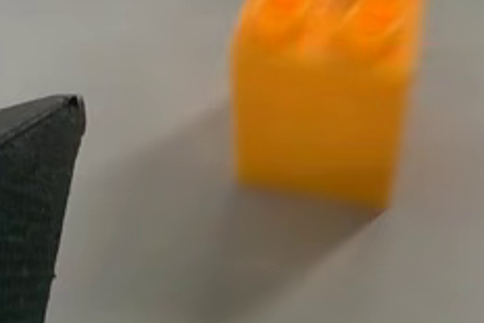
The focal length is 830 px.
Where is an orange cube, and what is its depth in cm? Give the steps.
Location: (326, 48)
Endpoints: (232, 46), (411, 78)
Size in pixels = √((411 - 232)² + (78 - 46)²) = 182 px
Physical size ≈ 3.3 cm
Distance from the camera = focal length · physical size / size in pixels = 830 · 3.3 / 182 = 15.0 cm
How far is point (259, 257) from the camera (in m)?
0.157
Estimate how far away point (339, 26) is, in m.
0.152
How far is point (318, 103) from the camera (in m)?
0.154
